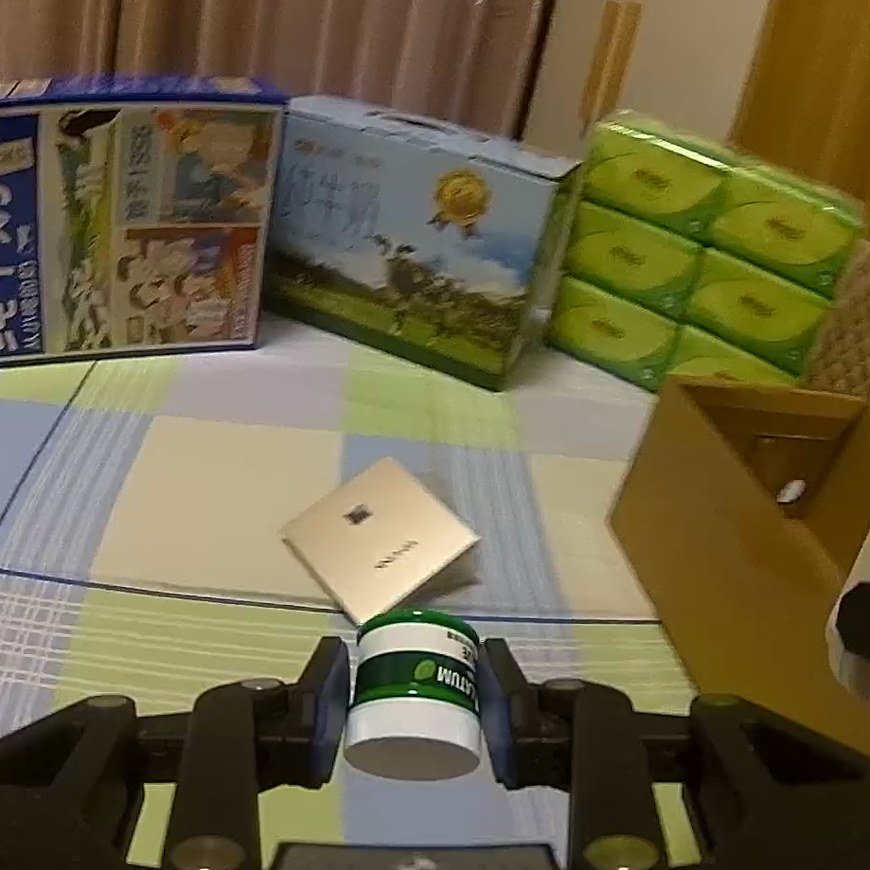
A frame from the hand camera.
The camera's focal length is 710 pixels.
The Euclidean distance from the flat gold card box @ <381, 538> to the open cardboard box @ <738, 526> measures twenty-one centimetres.
Measured across, the flat gold card box @ <381, 538> comes to nine centimetres.
